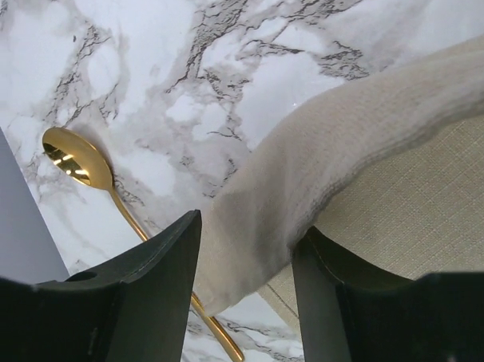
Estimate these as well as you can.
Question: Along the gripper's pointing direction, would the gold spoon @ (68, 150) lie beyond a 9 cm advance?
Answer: No

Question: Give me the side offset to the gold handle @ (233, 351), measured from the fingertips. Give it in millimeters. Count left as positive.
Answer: 11

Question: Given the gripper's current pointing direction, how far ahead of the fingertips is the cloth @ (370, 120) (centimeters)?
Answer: 1.5

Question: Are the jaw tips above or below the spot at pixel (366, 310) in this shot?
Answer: Above

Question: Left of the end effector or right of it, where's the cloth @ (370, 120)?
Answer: right

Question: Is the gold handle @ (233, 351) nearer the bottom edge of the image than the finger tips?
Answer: Yes

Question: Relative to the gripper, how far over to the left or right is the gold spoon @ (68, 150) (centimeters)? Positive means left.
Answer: 12.1

